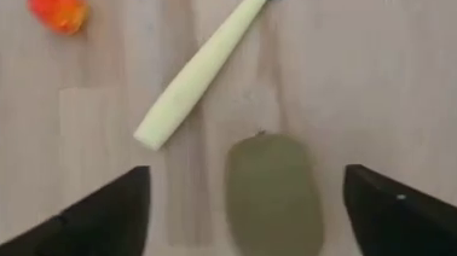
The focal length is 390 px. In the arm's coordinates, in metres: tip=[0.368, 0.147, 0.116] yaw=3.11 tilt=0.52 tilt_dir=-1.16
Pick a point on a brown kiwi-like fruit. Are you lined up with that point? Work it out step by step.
Brown kiwi-like fruit: pixel (273, 202)
Going straight down, the gripper lands at: (269, 172)
Offset right in the picture ≈ 0.002 m
Offset up in the picture ≈ -0.013 m
Picture right, in the arm's axes = (cos(yaw), sin(yaw)) = (cos(3.11), sin(3.11)) = (-1.000, 0.032)
Picture up, in the arm's axes = (-sin(yaw), cos(yaw)) = (-0.032, -1.000)
Move = offset right × picture right + offset up × picture up = 0.002 × (-1.000, 0.032) + (-0.013) × (-0.032, -1.000) = (-0.002, 0.013) m
New position = tip + move = (0.368, 0.147) + (-0.002, 0.013) = (0.366, 0.160) m
Length of the move = √((-0.002)² + 0.013²) = 0.013 m
Lined up (within 0.02 m)? 0.013 < 0.02, so yes
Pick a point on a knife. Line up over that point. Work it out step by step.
Knife: pixel (231, 33)
Going straight down, the gripper lands at: (269, 172)
Offset right in the picture ≈ -0.022 m
Offset up in the picture ≈ 0.077 m
Picture right, in the arm's axes = (cos(yaw), sin(yaw)) = (cos(3.11), sin(3.11)) = (-1.000, 0.032)
Picture up, in the arm's axes = (-sin(yaw), cos(yaw)) = (-0.032, -1.000)
Move = offset right × picture right + offset up × picture up = -0.022 × (-1.000, 0.032) + 0.077 × (-0.032, -1.000) = (0.020, -0.078) m
New position = tip + move = (0.368, 0.147) + (0.020, -0.078) = (0.388, 0.069) m
Length of the move = √(0.020² + (-0.078)²) = 0.081 m
Lined up before the move (within 0.02 m)? 0.081 ≥ 0.02, so no
